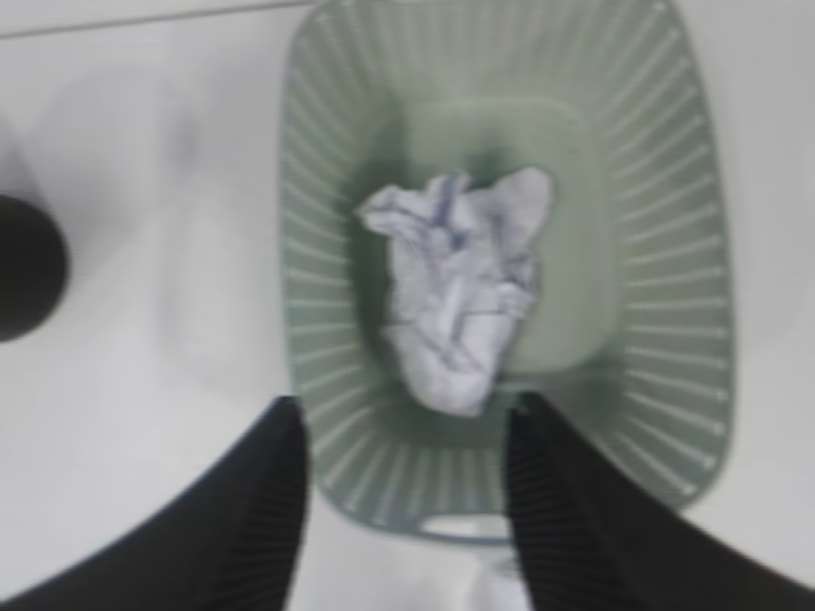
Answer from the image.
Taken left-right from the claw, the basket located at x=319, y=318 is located 3.3 cm left.
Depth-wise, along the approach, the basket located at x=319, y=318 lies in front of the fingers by 13.1 cm.
